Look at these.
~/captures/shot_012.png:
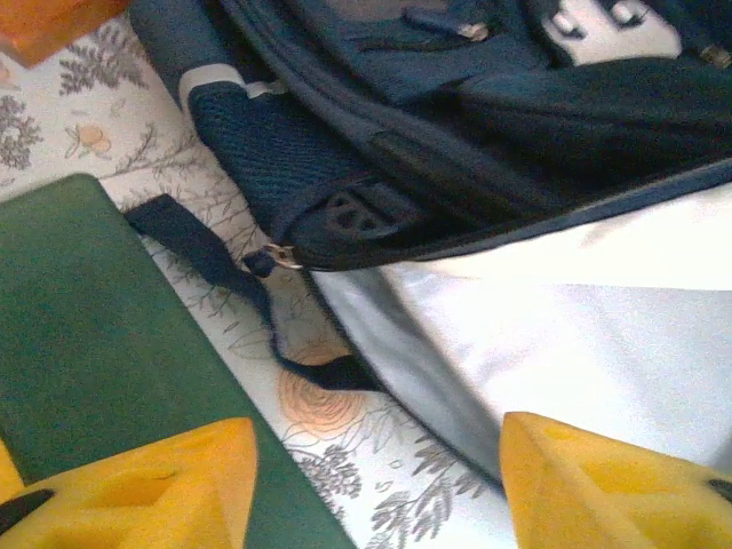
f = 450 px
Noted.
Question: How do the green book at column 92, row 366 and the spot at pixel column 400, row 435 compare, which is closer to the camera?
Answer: the green book at column 92, row 366

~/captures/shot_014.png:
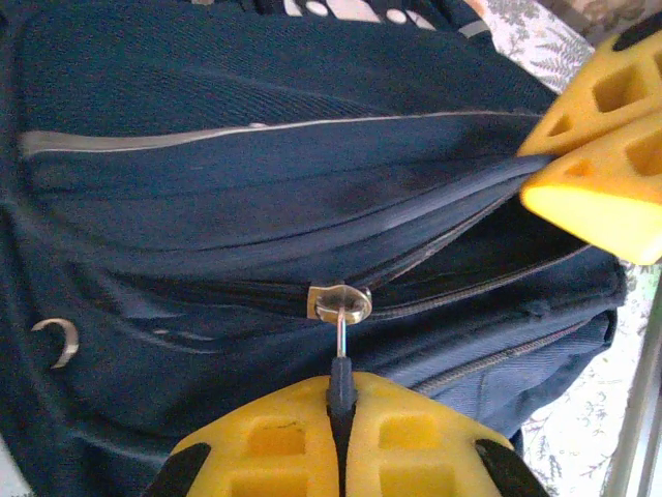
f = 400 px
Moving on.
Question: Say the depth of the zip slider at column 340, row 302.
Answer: 8.3 centimeters

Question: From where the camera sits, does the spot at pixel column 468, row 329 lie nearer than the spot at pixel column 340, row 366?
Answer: no

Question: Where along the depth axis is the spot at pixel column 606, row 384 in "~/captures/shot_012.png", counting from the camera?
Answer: 19.7 centimeters

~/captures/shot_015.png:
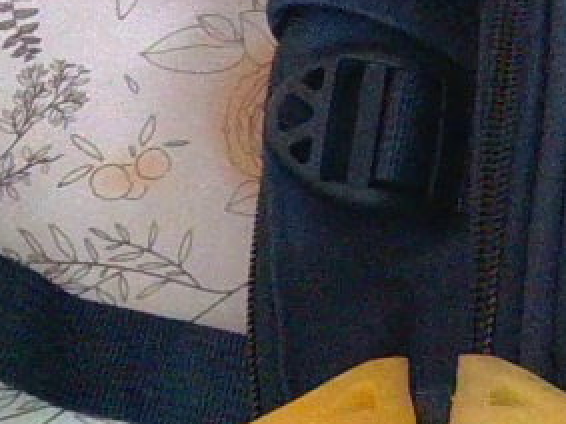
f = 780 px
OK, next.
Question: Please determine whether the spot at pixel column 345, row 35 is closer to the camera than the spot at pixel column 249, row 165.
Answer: yes

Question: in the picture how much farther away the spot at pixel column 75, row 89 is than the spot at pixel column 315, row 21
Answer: 4.3 centimeters

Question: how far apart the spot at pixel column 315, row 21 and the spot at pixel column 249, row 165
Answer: 5.0 centimeters

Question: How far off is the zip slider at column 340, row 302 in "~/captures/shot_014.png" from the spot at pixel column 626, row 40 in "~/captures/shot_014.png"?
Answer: 9.9 centimeters

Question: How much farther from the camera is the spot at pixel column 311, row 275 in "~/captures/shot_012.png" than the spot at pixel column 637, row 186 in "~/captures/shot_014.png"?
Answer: 6.8 centimeters

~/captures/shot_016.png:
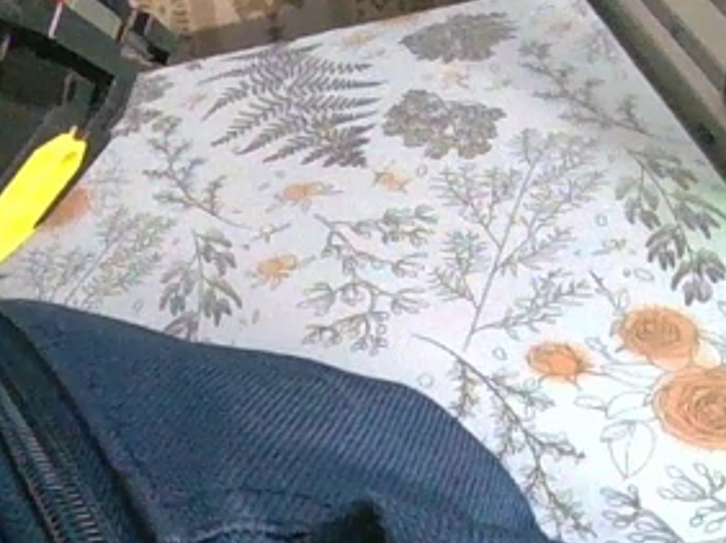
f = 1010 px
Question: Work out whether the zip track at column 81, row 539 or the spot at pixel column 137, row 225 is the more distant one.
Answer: the spot at pixel column 137, row 225

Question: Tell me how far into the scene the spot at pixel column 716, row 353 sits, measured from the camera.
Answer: 38.6 centimeters

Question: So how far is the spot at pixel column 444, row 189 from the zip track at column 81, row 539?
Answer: 40.5 centimeters

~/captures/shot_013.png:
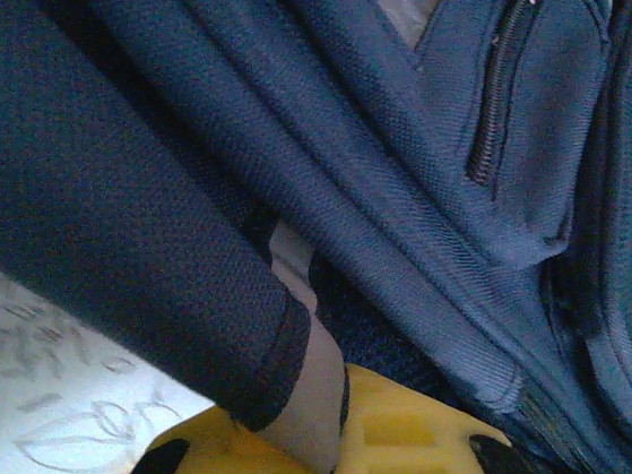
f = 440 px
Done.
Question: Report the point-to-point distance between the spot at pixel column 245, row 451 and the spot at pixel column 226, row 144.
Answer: 5.8 centimeters

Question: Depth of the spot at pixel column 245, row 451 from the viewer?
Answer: 6.3 centimeters

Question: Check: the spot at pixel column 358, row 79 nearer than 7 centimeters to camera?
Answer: no

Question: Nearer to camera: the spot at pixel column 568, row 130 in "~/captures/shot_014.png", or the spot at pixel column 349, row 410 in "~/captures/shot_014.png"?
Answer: the spot at pixel column 349, row 410 in "~/captures/shot_014.png"

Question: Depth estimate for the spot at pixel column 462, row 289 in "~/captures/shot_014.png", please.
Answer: 10.8 centimeters

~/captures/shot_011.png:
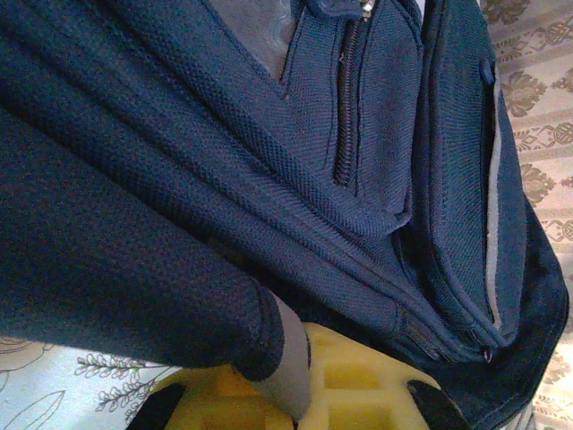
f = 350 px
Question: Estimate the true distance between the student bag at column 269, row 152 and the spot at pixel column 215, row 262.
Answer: 4.4 centimeters

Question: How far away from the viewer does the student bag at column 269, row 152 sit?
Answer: 9.8 centimeters

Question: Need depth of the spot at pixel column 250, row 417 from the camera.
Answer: 6.0 centimeters

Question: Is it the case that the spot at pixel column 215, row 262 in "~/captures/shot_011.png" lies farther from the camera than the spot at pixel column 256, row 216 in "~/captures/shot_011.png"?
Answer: no

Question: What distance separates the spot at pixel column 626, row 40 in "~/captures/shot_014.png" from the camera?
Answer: 10.2 centimeters

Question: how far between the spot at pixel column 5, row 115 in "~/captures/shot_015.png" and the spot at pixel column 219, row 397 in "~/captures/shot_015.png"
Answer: 8.6 centimeters

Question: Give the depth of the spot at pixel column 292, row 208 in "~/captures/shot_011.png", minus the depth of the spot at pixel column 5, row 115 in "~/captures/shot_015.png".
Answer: -9.8 centimeters

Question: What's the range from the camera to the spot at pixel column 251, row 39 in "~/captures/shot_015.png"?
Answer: 20.8 centimeters

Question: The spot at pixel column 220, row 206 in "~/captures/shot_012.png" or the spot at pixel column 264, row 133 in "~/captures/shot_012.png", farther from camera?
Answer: the spot at pixel column 220, row 206 in "~/captures/shot_012.png"

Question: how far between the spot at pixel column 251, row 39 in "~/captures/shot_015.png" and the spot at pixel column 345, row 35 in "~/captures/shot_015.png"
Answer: 5.6 centimeters

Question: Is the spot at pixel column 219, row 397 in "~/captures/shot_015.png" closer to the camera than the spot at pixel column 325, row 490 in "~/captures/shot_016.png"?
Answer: no

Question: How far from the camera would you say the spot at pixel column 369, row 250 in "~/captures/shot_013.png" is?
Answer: 10.6 centimeters

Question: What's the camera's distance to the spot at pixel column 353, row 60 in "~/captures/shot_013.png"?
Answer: 9.9 centimeters

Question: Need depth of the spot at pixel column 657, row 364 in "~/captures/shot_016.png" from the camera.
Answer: 38.4 centimeters

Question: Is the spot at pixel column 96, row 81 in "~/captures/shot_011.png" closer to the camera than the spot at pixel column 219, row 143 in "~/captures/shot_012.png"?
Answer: yes

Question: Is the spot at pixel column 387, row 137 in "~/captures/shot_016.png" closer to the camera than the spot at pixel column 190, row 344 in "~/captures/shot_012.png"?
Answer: no

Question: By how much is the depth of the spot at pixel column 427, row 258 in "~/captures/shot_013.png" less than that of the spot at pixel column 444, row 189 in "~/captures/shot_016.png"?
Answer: 37.6 centimeters

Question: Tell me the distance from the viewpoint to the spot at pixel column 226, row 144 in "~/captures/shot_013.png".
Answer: 9.1 centimeters

